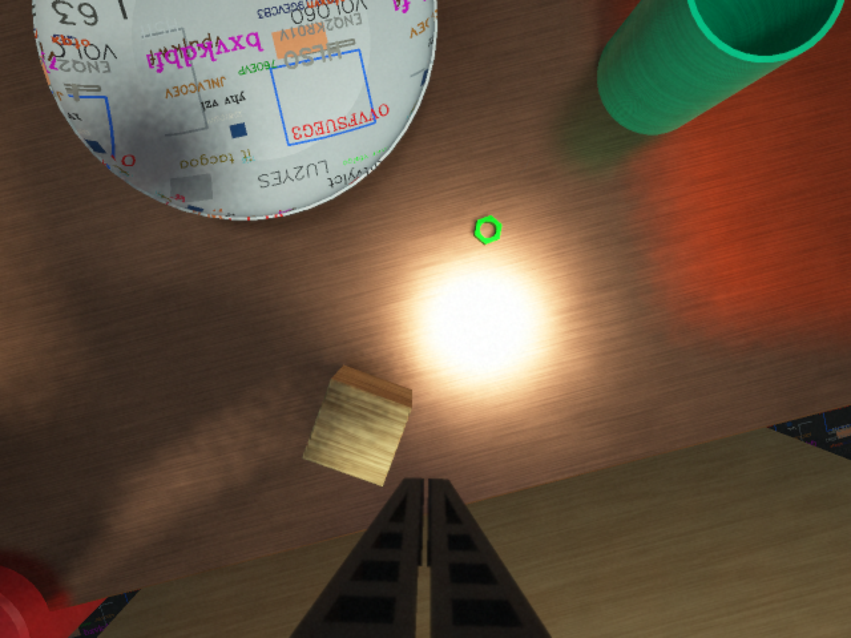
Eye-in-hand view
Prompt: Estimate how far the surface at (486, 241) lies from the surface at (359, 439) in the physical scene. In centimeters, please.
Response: 14.3

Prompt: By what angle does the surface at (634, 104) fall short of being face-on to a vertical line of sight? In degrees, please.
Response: 90

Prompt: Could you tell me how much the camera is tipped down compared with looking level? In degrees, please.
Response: 86

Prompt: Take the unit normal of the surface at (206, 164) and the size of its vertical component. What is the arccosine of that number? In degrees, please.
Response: 18

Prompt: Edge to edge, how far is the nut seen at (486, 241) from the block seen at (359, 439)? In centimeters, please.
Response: 10.6

